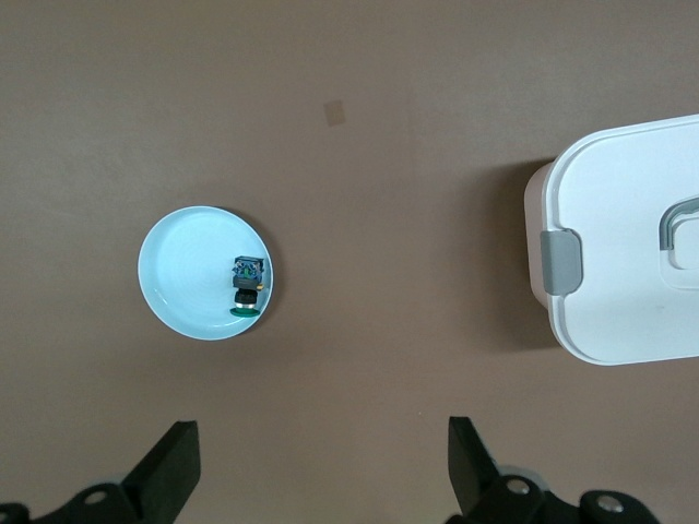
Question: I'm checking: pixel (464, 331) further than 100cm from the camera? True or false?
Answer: false

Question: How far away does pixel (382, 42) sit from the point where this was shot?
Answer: 52.4cm

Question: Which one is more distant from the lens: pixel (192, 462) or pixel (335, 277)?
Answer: pixel (335, 277)

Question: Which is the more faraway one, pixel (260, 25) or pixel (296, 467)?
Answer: pixel (296, 467)

